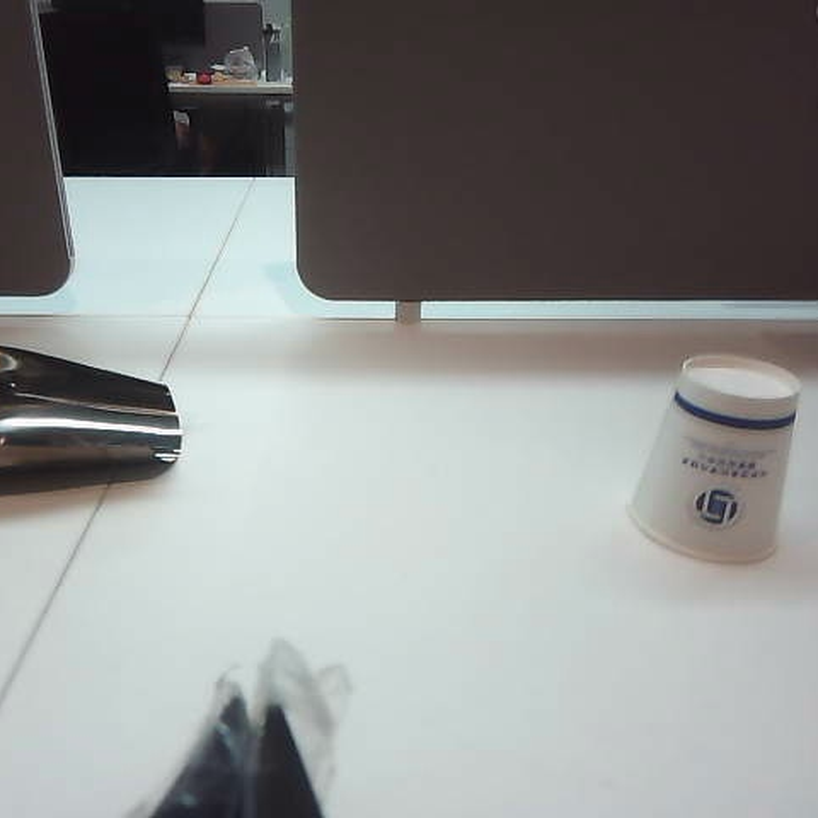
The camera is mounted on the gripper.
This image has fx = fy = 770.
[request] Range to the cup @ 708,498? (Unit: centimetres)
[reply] 38.0 centimetres
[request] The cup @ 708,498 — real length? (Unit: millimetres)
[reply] 103 millimetres
